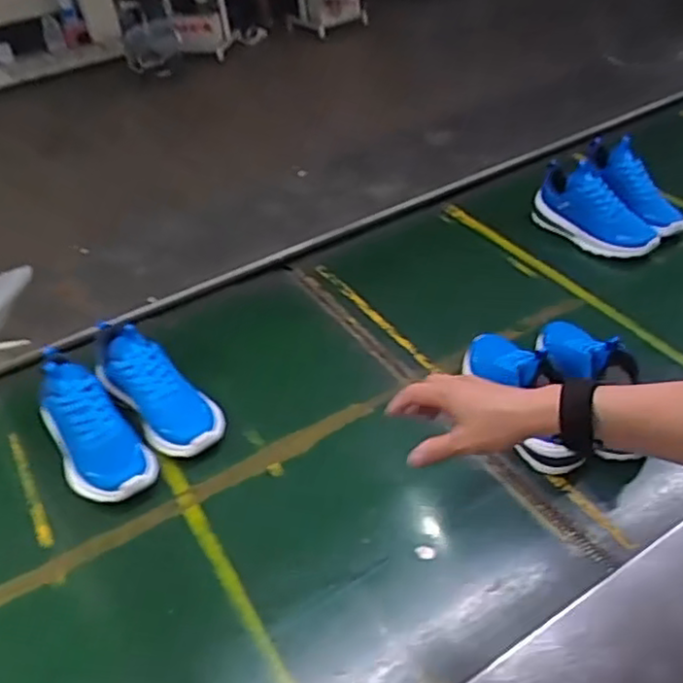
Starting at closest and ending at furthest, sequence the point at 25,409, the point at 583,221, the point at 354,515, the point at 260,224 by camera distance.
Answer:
the point at 354,515 < the point at 25,409 < the point at 583,221 < the point at 260,224

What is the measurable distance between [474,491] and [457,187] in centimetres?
74.6

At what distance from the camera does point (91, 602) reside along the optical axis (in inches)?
29.85

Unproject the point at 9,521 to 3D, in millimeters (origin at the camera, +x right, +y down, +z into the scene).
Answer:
(-486, 263, 1027)

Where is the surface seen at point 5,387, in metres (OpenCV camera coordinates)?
(-0.498, 0.068, 1.042)

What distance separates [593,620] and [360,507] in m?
0.280

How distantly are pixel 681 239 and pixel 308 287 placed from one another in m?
0.645

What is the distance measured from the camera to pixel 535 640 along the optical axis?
2.163ft

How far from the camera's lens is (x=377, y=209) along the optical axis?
1339 millimetres

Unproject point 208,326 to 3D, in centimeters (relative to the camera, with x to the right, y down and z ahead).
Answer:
(-18.9, -2.1, 99.5)

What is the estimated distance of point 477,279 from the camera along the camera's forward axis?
117.4 centimetres

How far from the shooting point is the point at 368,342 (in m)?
1.055

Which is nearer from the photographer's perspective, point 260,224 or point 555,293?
point 555,293

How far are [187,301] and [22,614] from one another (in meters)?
0.532

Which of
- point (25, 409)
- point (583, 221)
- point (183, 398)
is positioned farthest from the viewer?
point (583, 221)

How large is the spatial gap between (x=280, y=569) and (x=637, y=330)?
0.626 meters

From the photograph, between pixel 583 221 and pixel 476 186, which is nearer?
pixel 583 221

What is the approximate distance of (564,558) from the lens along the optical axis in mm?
759

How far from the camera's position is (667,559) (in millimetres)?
706

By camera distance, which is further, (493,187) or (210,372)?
(493,187)

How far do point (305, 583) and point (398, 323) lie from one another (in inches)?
20.00

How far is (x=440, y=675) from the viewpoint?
2.207ft

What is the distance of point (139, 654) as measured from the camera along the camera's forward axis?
71.1 centimetres
